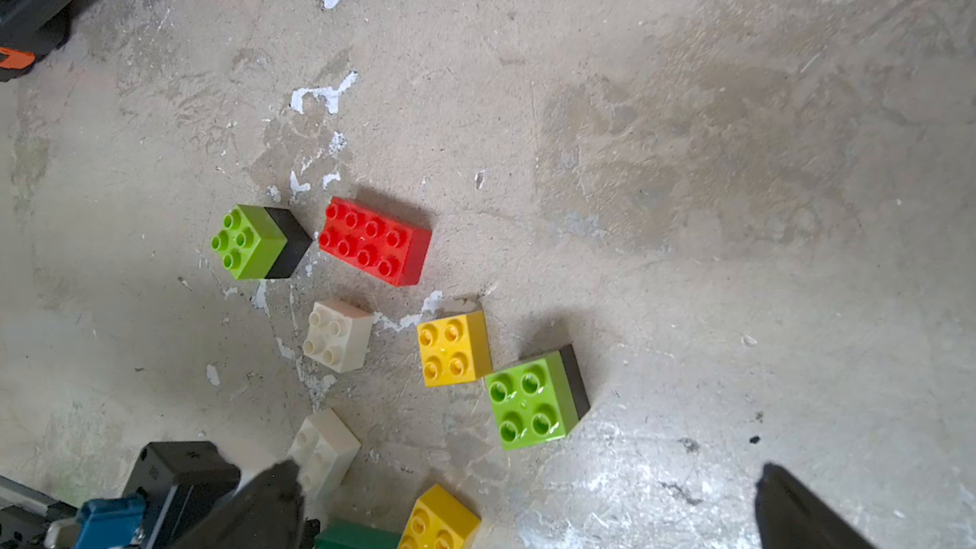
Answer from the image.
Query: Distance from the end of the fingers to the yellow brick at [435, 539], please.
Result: 18.0 centimetres.
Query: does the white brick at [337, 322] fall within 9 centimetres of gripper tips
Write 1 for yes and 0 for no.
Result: 0
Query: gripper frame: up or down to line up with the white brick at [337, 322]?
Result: Down.
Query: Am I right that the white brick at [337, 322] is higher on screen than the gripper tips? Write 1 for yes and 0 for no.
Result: 1.
